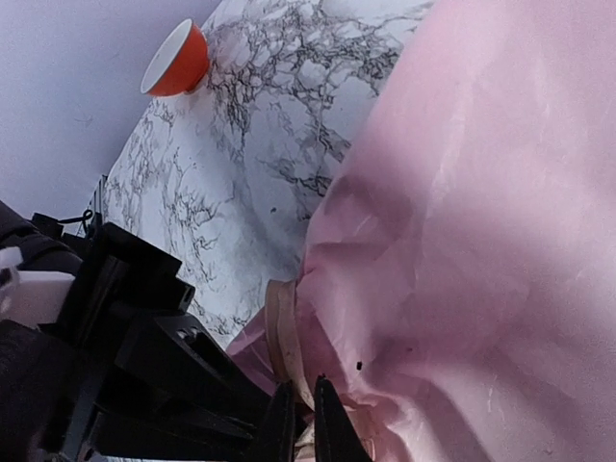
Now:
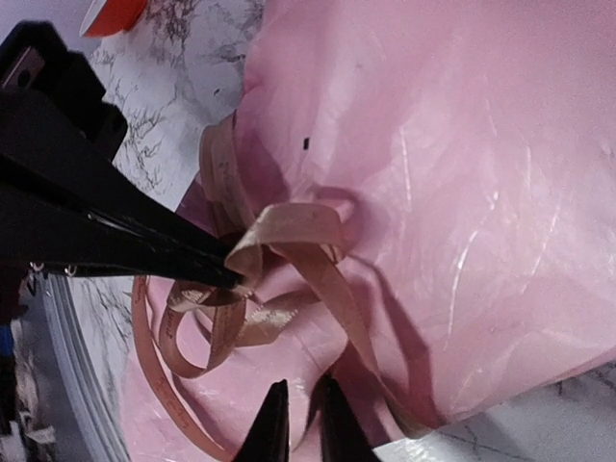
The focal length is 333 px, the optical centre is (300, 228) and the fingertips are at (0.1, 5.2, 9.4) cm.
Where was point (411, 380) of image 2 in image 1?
out of view
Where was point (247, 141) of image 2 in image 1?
[307, 321]
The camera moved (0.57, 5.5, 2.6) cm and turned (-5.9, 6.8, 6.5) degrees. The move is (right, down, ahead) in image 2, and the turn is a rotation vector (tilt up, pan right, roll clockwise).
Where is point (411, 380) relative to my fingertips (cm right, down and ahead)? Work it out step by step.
Match in image 1: out of view, so can't triangulate
Estimated depth ≈ 7.8 cm
Right of the camera ≈ 2.9 cm
Down from the camera ≈ 4.0 cm
From the fingertips = (right, down, depth) − fingertips = (2.9, 4.0, 7.8) − (0.1, 5.2, 9.4) = (2.8, -1.2, -1.6) cm
If I closed now, would that point be between the fingertips? maybe
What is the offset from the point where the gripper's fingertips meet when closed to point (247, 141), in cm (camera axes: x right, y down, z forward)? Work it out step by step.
Match in image 1: (307, 321)
Lens distortion: small
Without the rotation = (307, 321) rotated by (5.9, -6.8, -6.5) degrees = (276, 286)
Disparity in y = 286 − 141 = 145 px
Pixels from centre = 286 − 228 = 58 px
Depth = (focal length × move down − pixels from centre × move ahead) / disparity = (333 × 5.5 − 58 × 2.6) / 145 = (1831.5 − 150.8) / 145 = 1680.7 / 145 = 11.6 cm
Right of the camera = (x − centre x) × depth / focal length = (247 − 300) × 11.6 / 333 = -1.8 cm
Down from the camera = (y − centre y) × depth / focal length = (141 − 228) × 11.6 / 333 = -3.0 cm
From the fingertips = (right, down, depth) − fingertips = (-1.8, -3.0, 11.6) − (0.1, 5.2, 9.4) = (-1.9, -8.2, 2.2) cm
If I closed now, would that point be between the fingertips? no
